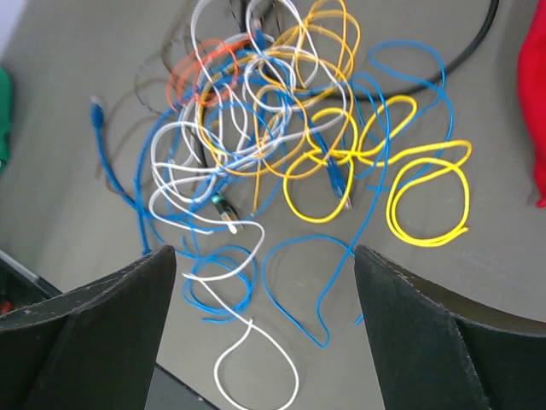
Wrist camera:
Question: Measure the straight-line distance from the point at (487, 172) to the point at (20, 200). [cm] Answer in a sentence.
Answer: The 3D distance between the point at (487, 172) and the point at (20, 200) comes to 57.4 cm.

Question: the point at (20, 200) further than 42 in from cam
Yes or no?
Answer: No

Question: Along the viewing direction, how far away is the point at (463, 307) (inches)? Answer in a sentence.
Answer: The z-distance from the camera to the point at (463, 307) is 3.2 in.

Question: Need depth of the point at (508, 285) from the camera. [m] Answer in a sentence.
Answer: In camera coordinates, the point at (508, 285) has a depth of 0.265 m.

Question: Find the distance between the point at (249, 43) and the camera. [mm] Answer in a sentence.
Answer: The point at (249, 43) is at a depth of 374 mm.

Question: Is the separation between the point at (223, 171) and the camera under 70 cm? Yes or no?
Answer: Yes

